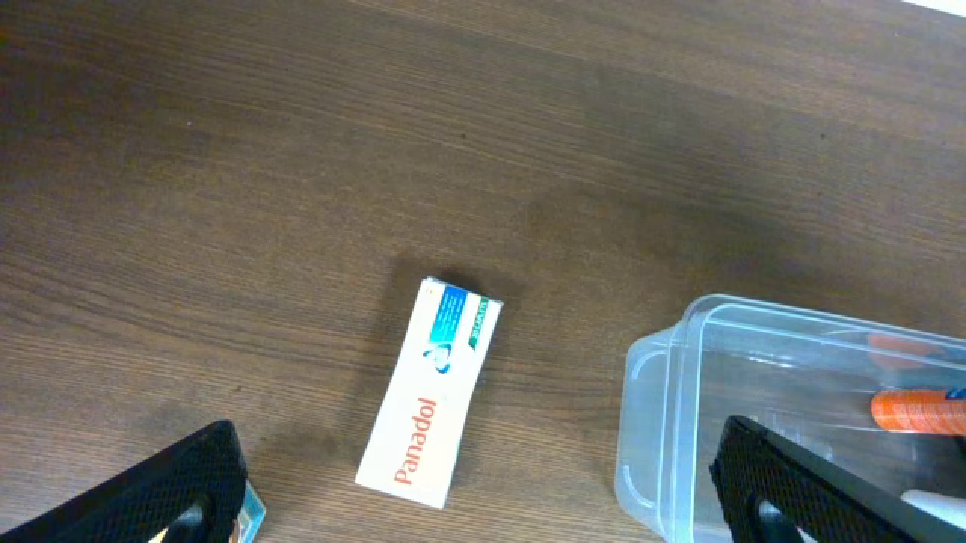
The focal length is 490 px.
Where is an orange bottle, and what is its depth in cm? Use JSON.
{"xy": [913, 412], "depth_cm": 31.1}
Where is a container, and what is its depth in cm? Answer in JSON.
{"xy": [790, 367], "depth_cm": 34.4}
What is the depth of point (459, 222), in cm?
34.0
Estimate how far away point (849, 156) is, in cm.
40.2
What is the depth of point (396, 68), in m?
0.364
